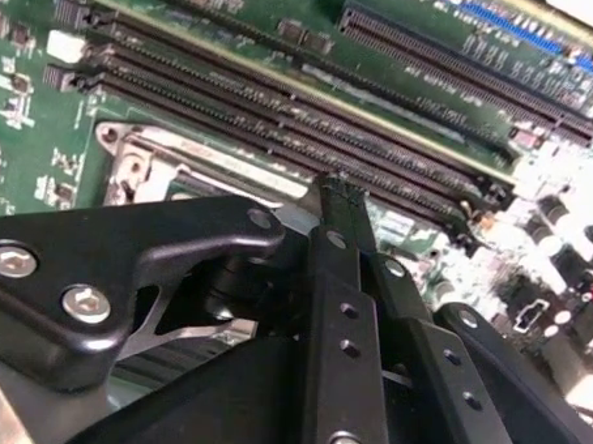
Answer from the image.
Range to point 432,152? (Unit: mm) Approx. 173 mm
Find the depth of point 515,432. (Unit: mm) Approx. 97 mm
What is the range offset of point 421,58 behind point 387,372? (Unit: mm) Approx. 65 mm
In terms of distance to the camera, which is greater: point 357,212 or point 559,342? Point 559,342
